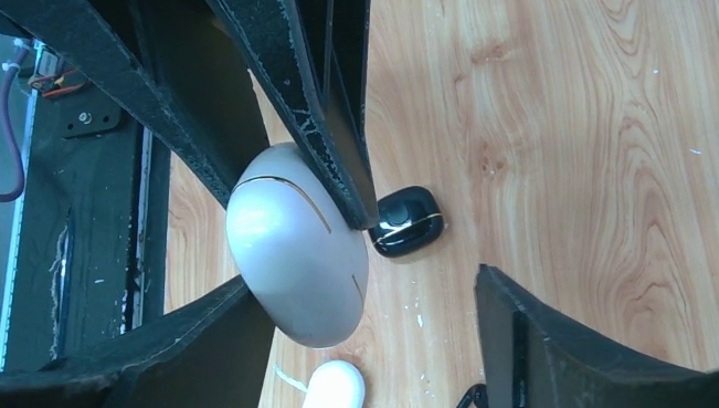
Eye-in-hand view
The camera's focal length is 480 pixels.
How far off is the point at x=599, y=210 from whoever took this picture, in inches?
12.3 inches
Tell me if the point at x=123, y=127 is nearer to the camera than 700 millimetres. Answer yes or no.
yes
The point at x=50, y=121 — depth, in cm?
48.2 centimetres
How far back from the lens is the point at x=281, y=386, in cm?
35.0 centimetres
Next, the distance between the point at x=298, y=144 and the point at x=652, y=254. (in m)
0.278 metres
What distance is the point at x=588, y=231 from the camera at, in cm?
31.2 centimetres
